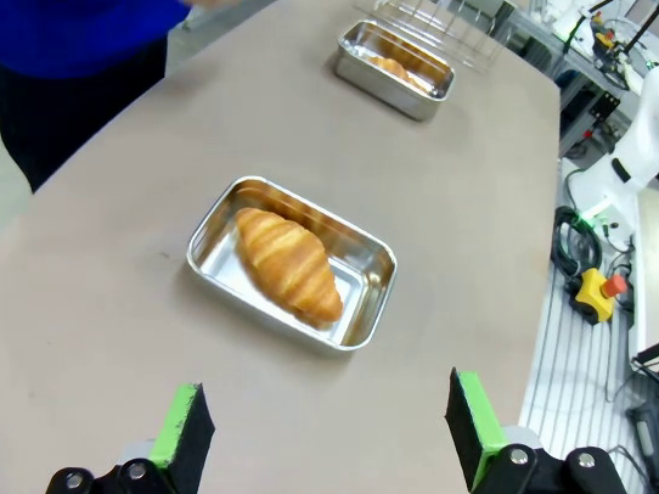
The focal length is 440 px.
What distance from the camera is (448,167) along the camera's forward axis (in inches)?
24.55

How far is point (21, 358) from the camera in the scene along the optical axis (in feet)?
1.06

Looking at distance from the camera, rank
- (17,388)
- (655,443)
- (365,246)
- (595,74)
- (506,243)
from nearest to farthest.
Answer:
(17,388) < (365,246) < (506,243) < (655,443) < (595,74)

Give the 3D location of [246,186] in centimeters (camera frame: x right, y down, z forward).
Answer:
(-8.5, -6.2, 44.2)

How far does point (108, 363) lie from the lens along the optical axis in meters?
0.35

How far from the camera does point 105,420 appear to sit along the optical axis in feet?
1.07

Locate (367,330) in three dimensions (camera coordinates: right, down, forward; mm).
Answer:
(37, 80, 418)

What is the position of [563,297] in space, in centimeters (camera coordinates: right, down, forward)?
(45.2, 9.5, 76.7)

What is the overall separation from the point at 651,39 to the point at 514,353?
2883mm

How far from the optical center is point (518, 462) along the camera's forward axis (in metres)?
0.09

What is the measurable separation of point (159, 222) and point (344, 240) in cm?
19.3

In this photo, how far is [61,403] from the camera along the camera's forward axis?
0.32 m

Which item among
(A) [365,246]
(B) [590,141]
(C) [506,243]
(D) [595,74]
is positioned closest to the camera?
(A) [365,246]

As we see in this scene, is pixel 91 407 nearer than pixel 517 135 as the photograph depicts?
Yes

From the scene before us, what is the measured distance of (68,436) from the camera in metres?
0.31

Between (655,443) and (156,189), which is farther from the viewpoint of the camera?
(655,443)

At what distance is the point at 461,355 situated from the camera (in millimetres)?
471

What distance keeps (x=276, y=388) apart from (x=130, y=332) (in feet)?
0.47

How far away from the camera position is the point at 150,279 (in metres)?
0.40

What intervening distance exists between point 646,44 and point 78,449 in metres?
3.28

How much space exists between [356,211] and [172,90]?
291 mm

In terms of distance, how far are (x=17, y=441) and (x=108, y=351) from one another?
12.3 cm

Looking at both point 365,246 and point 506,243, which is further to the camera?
point 506,243
